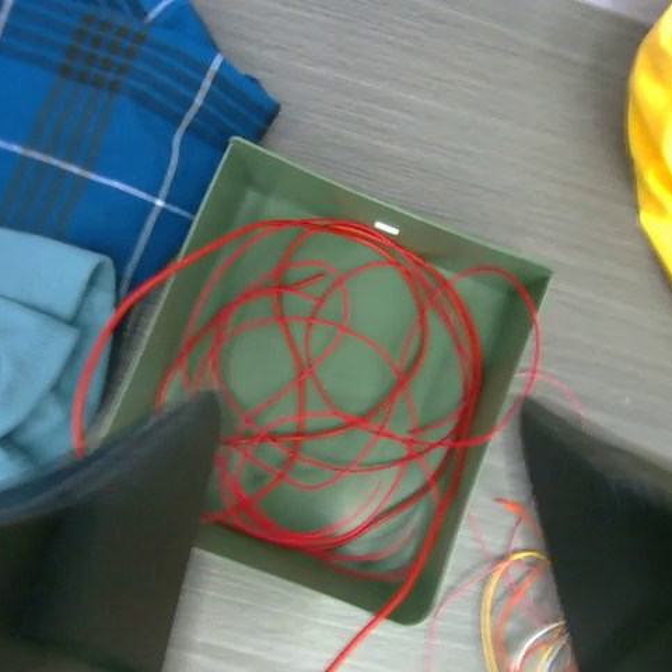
The striped cloth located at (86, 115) sideways from the fingers: how far?
Answer:
left: 145 millimetres
Verify: TCP axis passes within 46 millimetres of the green tray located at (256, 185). Answer yes or no.
Answer:
no
How far must you still advance to be level with the green tray?
Answer:
198 millimetres
